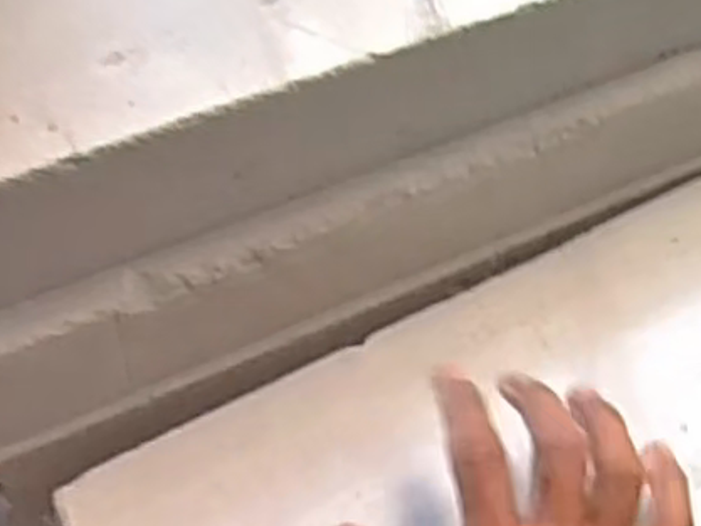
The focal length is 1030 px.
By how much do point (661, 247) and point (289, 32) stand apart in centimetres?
25.0

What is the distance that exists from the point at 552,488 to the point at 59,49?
0.873ft

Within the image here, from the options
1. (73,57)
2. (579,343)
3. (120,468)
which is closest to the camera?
(73,57)

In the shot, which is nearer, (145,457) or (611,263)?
(145,457)

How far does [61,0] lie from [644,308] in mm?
324

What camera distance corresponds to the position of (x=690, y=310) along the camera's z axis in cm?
54.0

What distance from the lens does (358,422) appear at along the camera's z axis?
0.491 m

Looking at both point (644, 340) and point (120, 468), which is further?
point (644, 340)

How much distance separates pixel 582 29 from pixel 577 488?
0.694 feet

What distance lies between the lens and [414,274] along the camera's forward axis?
21.16 inches

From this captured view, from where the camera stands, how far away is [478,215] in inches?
20.45

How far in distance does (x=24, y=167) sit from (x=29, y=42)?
68 millimetres

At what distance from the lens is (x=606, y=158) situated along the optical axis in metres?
0.542

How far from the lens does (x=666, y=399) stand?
0.503m

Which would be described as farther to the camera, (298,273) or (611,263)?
(611,263)

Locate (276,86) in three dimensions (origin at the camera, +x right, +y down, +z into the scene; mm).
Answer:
(-30, -72, 417)

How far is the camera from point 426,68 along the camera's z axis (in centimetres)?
45.0

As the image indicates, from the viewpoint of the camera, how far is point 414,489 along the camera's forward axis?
466 mm

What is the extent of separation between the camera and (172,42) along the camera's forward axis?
1.405 feet

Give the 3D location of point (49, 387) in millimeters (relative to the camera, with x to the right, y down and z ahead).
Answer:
(-133, 55, 453)

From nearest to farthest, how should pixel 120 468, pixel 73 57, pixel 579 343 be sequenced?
pixel 73 57 → pixel 120 468 → pixel 579 343

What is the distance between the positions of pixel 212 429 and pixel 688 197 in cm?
30.0

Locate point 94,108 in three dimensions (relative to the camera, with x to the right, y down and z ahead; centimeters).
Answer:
(-10.1, -6.1, 40.3)
